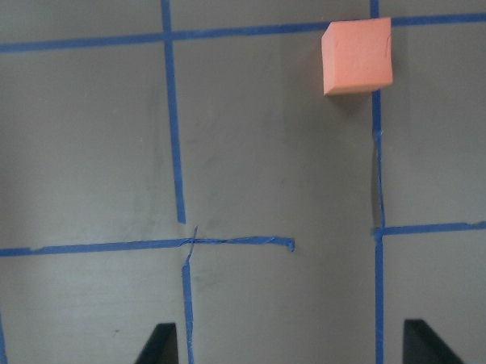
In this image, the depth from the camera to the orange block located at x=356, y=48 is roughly 370 millimeters.
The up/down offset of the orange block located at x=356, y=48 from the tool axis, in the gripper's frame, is 180 millimeters up.
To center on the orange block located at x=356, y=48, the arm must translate right.
